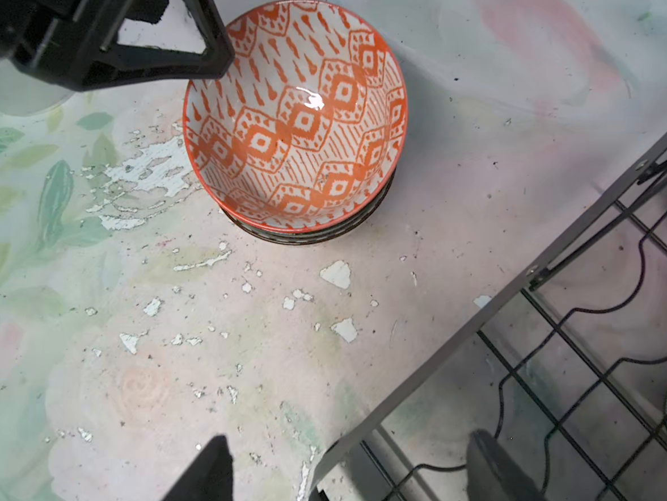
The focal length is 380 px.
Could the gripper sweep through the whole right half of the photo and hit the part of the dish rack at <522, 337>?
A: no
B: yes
B
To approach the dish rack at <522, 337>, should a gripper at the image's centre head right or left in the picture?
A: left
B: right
B
